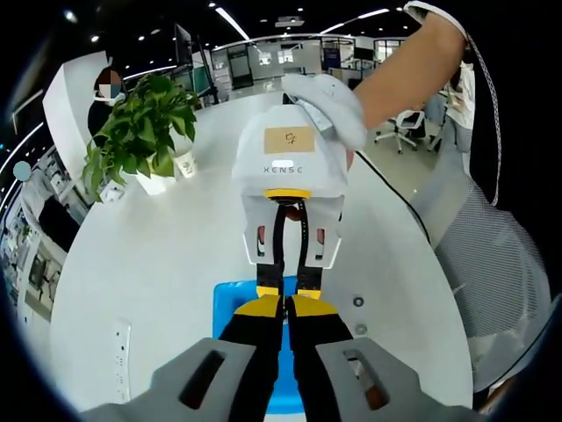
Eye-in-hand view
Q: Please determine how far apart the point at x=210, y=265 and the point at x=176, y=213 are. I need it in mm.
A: 194 millimetres
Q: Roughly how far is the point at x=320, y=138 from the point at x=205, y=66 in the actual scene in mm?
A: 1698 millimetres
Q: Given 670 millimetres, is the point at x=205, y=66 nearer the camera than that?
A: No
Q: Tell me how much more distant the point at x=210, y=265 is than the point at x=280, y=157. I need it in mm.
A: 206 millimetres
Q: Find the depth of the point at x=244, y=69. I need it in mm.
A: 4081 millimetres
